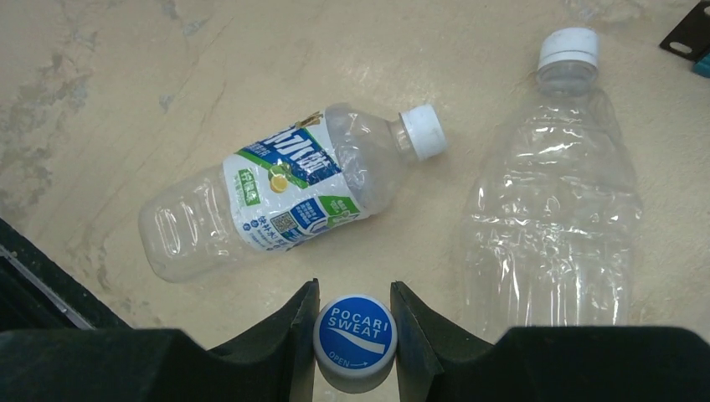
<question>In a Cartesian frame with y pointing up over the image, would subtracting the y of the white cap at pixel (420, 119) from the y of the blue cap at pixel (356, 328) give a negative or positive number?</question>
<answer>negative</answer>
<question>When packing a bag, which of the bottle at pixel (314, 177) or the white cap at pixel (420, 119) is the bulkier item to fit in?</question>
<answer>the bottle</answer>
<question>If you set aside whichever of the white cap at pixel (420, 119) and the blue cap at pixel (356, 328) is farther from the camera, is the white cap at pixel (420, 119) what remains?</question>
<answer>no</answer>
